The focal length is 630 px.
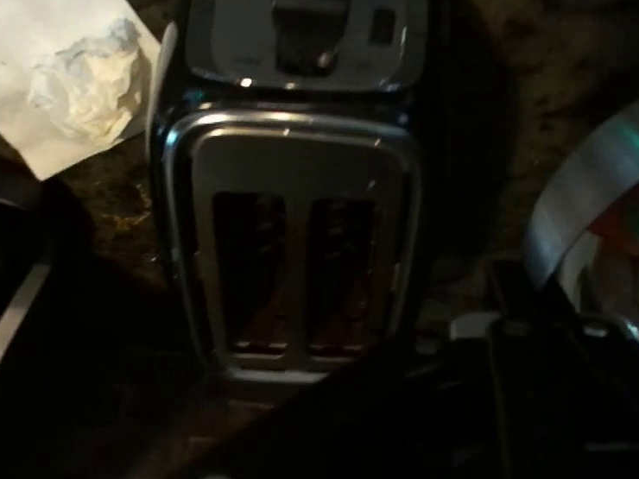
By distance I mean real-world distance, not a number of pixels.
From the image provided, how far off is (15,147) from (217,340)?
25.8 centimetres

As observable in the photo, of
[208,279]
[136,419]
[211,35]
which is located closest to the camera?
[211,35]

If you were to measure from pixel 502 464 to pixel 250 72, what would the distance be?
254 mm

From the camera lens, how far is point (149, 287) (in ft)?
2.156

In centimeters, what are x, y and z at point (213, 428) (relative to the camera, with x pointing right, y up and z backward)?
(-10.9, -19.9, -68.5)

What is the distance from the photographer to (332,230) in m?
0.340

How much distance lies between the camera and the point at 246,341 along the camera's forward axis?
414 mm

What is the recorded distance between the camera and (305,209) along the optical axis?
0.326m

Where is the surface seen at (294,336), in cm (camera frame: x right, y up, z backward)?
(-1.5, -6.1, -40.1)

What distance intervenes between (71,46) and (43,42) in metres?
0.041

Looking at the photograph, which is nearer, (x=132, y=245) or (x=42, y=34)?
(x=42, y=34)

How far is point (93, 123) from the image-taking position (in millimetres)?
482

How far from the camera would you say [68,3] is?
44.9cm

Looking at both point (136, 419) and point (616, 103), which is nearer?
point (616, 103)

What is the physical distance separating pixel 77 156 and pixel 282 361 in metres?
0.256

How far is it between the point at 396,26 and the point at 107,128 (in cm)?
24.7

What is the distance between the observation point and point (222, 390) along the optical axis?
0.710 m

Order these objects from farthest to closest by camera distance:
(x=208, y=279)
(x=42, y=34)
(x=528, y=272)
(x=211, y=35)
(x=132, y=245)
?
(x=132, y=245)
(x=42, y=34)
(x=208, y=279)
(x=211, y=35)
(x=528, y=272)

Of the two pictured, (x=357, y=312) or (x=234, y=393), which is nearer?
(x=357, y=312)

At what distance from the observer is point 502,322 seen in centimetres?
12.8

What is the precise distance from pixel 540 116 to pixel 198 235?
0.297 m

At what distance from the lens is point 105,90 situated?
468 millimetres

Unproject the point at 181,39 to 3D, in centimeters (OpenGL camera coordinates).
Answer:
(-6.7, 9.9, -32.4)
